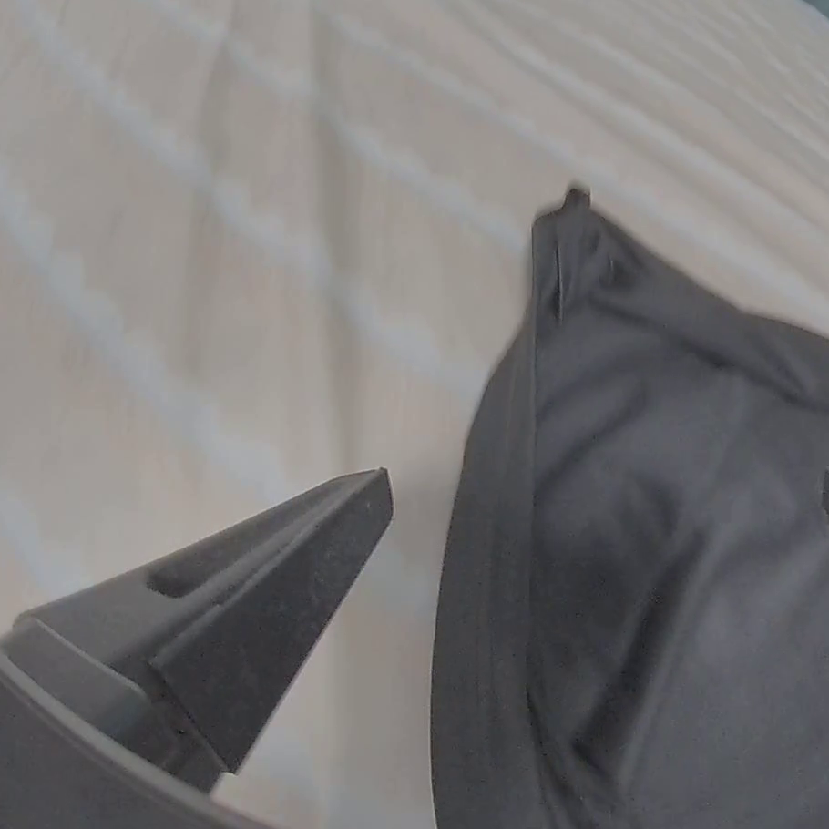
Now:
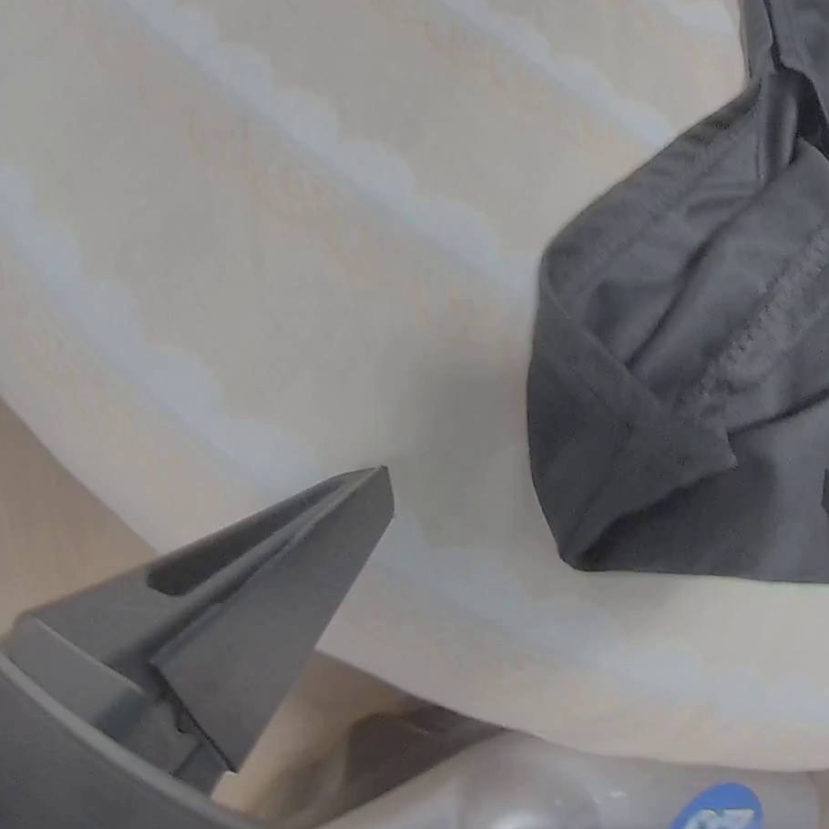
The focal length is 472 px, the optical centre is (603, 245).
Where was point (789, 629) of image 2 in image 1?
out of view
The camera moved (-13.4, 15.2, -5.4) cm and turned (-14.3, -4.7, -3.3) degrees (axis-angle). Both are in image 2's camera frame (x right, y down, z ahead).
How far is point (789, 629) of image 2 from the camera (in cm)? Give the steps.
Match in image 1: out of view, so can't triangulate
Depth by eye: about 12.0 cm
